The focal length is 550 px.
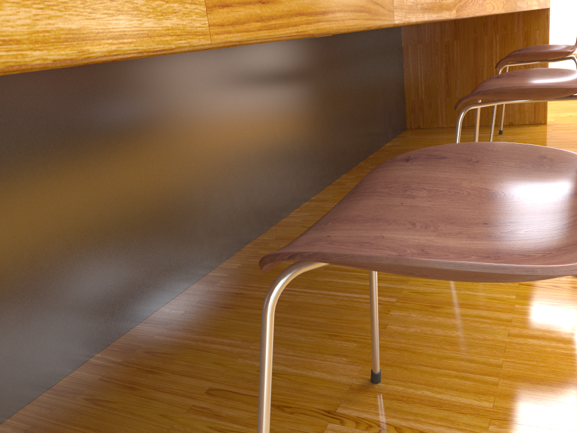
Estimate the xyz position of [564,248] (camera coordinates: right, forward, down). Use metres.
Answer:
(0.22, 0.43, 0.03)

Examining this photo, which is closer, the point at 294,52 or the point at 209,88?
the point at 209,88

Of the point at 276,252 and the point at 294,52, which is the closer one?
the point at 276,252

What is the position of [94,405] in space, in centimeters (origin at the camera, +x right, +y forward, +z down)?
(-33, 95, 33)

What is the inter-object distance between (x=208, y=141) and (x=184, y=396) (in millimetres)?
702

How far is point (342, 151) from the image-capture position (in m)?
2.27

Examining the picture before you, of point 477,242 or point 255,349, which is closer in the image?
point 477,242

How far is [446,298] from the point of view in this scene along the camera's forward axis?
3.81 ft

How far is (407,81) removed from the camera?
3.03 m

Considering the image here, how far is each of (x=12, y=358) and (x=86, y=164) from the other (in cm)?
38

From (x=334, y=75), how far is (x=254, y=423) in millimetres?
1590

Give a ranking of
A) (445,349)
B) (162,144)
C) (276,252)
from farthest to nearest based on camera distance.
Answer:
(162,144), (445,349), (276,252)

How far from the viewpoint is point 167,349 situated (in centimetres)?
110

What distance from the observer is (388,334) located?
1056 mm

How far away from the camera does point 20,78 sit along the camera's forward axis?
950 millimetres

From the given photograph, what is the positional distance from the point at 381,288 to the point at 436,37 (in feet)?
6.75

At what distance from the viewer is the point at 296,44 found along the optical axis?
6.10ft

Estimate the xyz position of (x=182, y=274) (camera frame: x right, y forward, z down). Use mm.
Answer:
(-260, 1359, 141)

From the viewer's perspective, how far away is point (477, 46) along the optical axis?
281 centimetres

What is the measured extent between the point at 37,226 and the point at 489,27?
8.17 feet

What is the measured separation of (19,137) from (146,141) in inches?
12.4

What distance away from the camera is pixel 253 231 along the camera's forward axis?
5.42 feet

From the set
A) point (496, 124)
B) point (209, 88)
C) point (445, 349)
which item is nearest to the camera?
point (445, 349)
